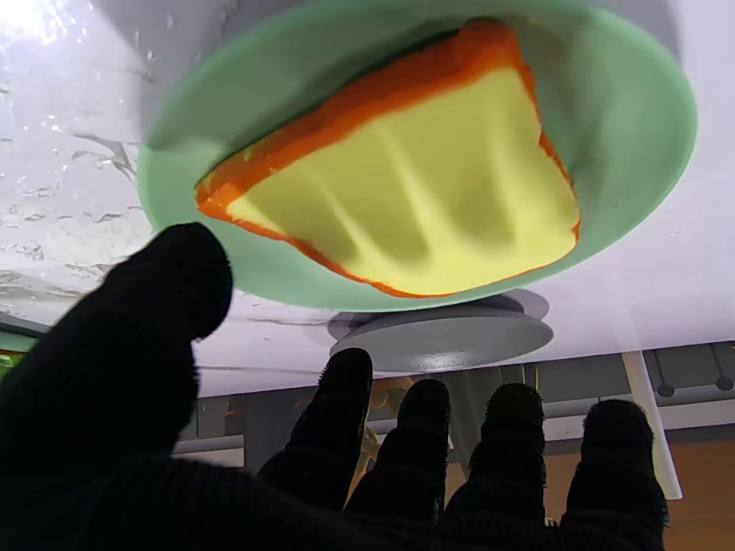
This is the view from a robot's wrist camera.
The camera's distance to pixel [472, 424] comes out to 523 mm.
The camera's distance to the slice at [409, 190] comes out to 137 mm.
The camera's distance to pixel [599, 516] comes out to 90 mm.
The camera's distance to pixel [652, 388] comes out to 486 mm.
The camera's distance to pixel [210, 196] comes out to 137 mm.
